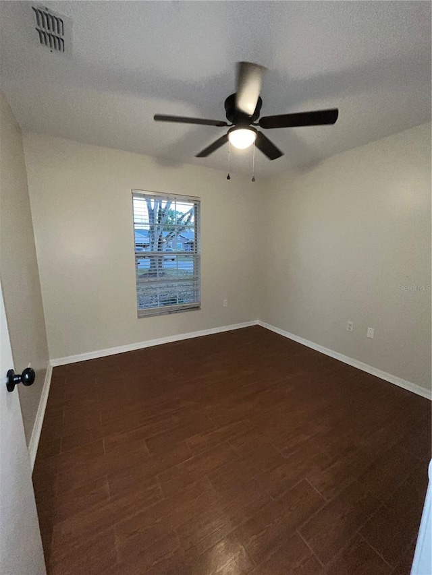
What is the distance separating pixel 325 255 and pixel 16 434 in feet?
10.5

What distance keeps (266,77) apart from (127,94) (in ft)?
3.39

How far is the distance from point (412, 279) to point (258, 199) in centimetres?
242

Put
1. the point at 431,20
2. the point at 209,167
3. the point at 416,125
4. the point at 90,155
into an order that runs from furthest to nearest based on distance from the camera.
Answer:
1. the point at 209,167
2. the point at 90,155
3. the point at 416,125
4. the point at 431,20

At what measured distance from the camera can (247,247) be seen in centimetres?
390

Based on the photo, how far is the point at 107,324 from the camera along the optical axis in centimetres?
298

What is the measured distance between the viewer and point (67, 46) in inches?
53.9

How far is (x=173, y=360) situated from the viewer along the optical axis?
2.91 meters

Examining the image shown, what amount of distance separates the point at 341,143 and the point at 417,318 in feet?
6.43

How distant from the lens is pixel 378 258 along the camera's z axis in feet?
8.25

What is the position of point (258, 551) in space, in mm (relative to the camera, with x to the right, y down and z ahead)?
(194, 1220, 1080)

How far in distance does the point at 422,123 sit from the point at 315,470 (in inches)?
117

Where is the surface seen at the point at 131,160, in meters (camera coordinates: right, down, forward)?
(-1.03, -1.55, 2.87)

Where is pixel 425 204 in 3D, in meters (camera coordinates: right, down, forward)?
(1.93, -0.77, 2.16)

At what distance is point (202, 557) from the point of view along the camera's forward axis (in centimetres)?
106

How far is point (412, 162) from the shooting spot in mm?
2211

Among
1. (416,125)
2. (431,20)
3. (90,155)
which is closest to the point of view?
(431,20)

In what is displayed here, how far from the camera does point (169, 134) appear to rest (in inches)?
93.7

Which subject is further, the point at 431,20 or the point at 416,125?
the point at 416,125

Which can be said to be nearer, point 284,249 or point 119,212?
point 119,212

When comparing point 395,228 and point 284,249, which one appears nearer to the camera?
point 395,228

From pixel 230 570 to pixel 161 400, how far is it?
4.18 feet

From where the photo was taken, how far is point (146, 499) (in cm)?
129
